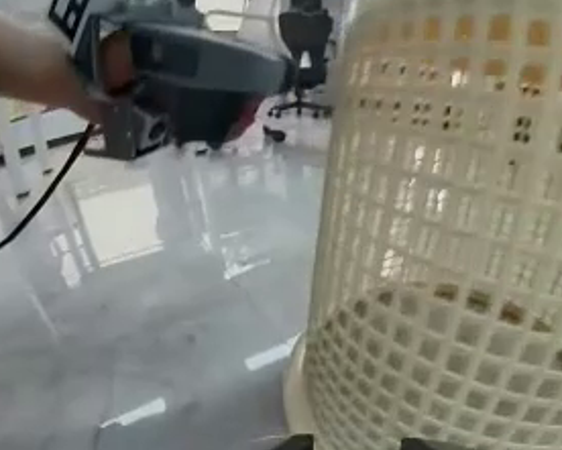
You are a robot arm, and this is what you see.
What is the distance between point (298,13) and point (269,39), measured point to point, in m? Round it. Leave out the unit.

1.9

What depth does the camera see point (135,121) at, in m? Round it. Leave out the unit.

0.2

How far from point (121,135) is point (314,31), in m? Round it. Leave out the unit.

3.2

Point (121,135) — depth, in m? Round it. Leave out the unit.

0.2

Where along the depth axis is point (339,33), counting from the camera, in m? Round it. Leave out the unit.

3.9

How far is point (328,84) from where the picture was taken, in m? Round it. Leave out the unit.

4.0

